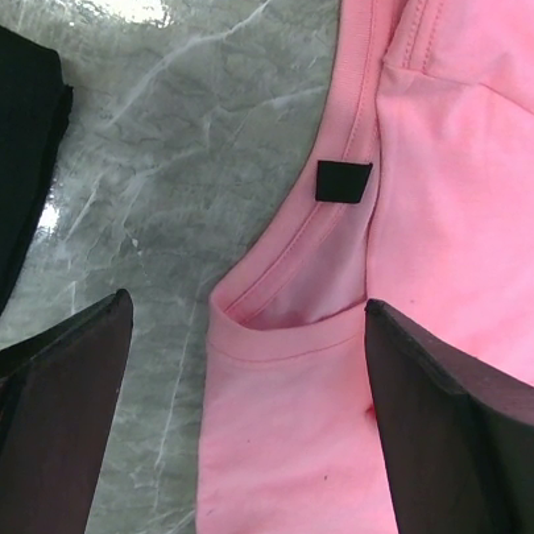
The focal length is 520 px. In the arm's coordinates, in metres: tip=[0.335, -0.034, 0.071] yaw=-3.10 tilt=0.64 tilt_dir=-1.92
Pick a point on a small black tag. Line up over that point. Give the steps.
Small black tag: at (340, 181)
Spot straight below the gripper: (212, 247)
Gap right in the image ≈ 0.050 m
Gap up in the image ≈ 0.027 m
Image right, in the arm's axes = (cos(yaw), sin(yaw)) = (cos(-3.10), sin(-3.10)) = (-0.999, -0.042)
Image up, in the arm's axes = (-sin(yaw), cos(yaw)) = (0.042, -0.999)
Move = gap right × image right + gap up × image up = 0.050 × (-0.999, -0.042) + 0.027 × (0.042, -0.999) = (-0.049, -0.029) m
New position = tip + move = (0.335, -0.034) + (-0.049, -0.029) = (0.286, -0.063) m
Distance to move = √((-0.049)² + (-0.029)²) = 0.057 m
Lined up before the move (within 0.02 m)? 0.057 ≥ 0.02, so no
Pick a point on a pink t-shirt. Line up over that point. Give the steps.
Pink t-shirt: at (510, 89)
Spot straight below the gripper: (212, 247)
Gap right in the image ≈ 0.119 m
Gap up in the image ≈ 0.062 m
Image right, in the arm's axes = (cos(yaw), sin(yaw)) = (cos(-3.10), sin(-3.10)) = (-0.999, -0.042)
Image up, in the arm's axes = (-sin(yaw), cos(yaw)) = (0.042, -0.999)
Move = gap right × image right + gap up × image up = 0.119 × (-0.999, -0.042) + 0.062 × (0.042, -0.999) = (-0.116, -0.067) m
New position = tip + move = (0.335, -0.034) + (-0.116, -0.067) = (0.219, -0.101) m
Distance to move = √((-0.116)² + (-0.067)²) = 0.134 m
Lined up before the move (within 0.02 m)? 0.134 ≥ 0.02, so no
